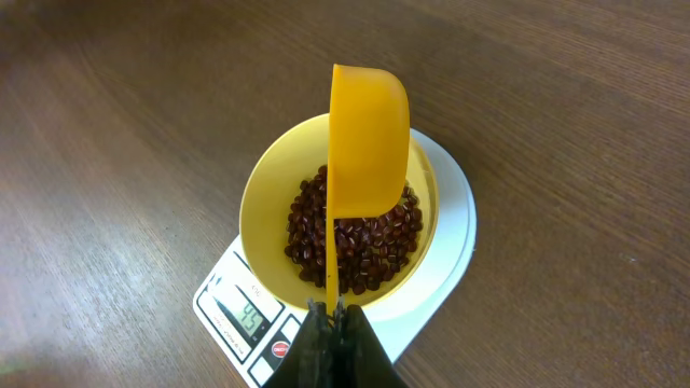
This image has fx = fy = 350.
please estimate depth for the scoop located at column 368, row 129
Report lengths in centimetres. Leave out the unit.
11
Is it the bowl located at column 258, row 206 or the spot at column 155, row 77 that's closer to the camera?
bowl located at column 258, row 206
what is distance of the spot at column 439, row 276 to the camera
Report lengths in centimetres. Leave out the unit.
21
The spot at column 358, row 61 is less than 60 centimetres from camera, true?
Yes.
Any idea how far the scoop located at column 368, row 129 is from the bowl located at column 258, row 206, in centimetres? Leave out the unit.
14
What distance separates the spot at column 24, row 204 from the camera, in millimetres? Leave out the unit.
429
